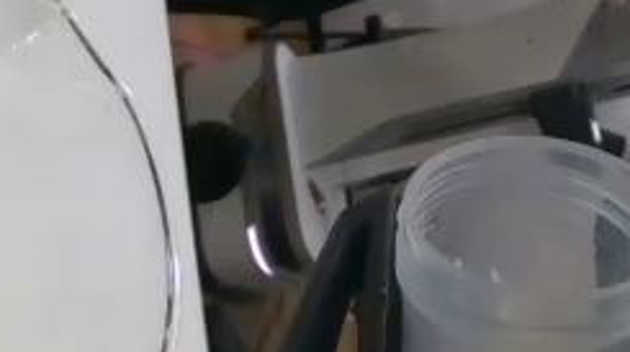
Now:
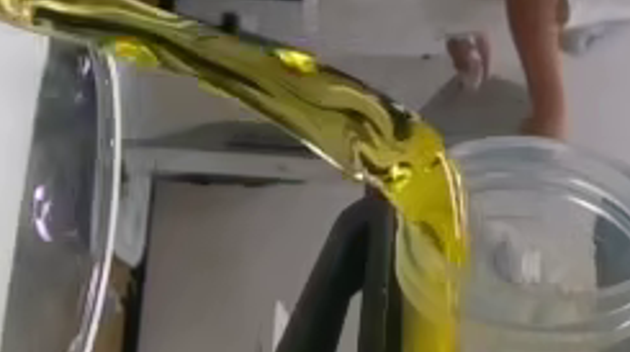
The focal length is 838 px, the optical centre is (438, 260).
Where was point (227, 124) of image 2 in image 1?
[394, 119]
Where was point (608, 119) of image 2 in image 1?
out of view
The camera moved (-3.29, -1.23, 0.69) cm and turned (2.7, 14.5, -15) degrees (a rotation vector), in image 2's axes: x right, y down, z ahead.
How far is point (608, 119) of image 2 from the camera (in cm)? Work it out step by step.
In image 1: out of view, so can't triangulate
Estimated depth ~ 331.2 cm
